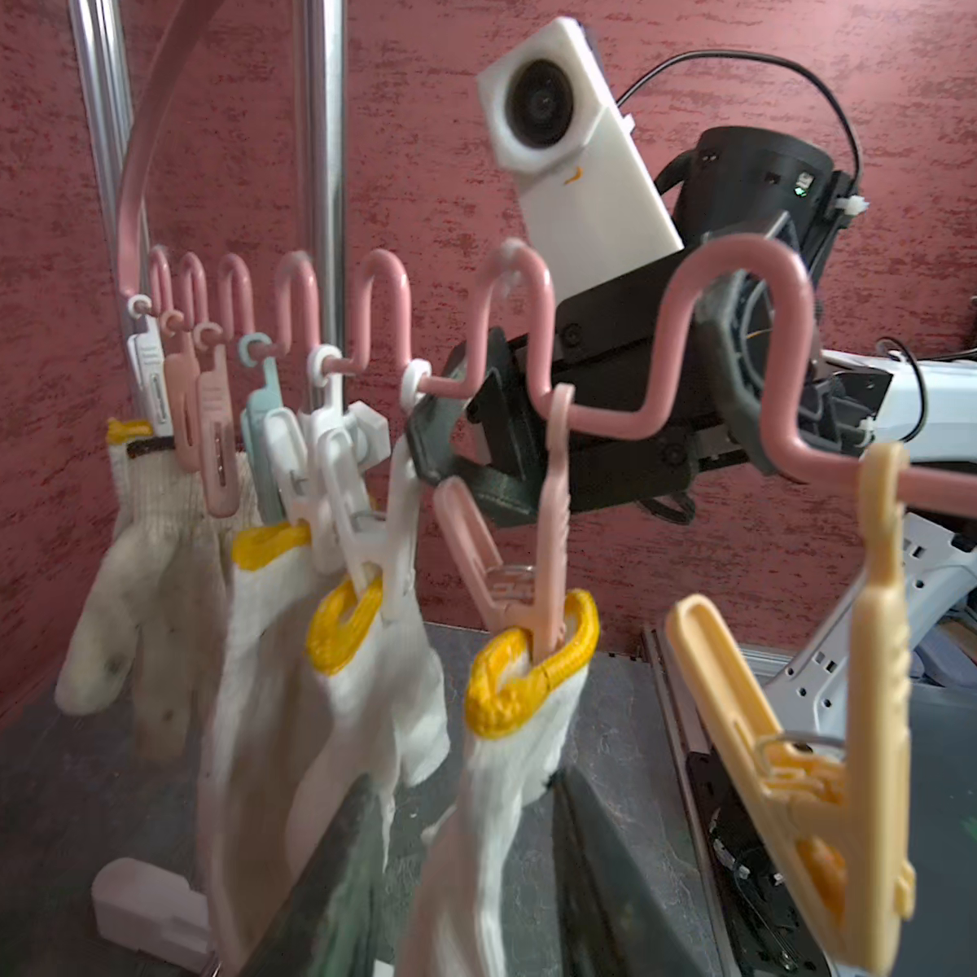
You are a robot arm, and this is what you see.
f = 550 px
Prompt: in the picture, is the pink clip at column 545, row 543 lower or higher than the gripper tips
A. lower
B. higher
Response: B

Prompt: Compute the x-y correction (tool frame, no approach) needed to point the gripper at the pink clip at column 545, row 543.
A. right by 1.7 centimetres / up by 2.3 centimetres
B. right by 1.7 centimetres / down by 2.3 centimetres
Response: A

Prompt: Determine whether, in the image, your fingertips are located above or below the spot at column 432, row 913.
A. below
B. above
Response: B

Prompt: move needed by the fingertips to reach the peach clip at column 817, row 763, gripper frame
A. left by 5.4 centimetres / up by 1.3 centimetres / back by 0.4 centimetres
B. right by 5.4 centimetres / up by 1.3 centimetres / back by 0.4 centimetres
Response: B

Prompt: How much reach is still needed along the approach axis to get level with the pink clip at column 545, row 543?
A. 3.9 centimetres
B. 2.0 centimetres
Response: A

